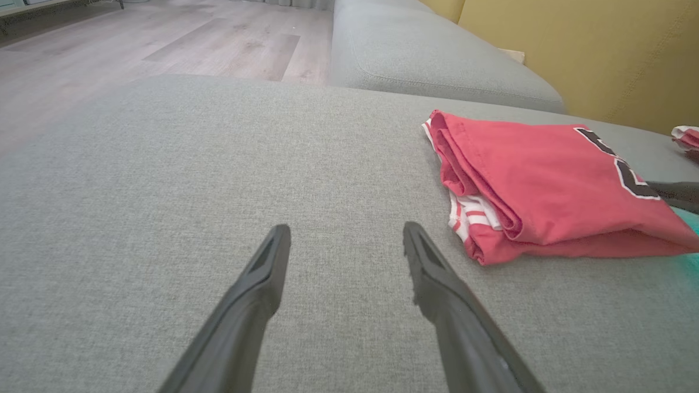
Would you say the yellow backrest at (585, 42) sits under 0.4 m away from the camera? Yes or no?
no
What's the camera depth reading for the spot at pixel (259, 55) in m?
1.731 m
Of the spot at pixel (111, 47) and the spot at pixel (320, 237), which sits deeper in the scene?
the spot at pixel (111, 47)
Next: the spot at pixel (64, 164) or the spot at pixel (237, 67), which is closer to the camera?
the spot at pixel (64, 164)
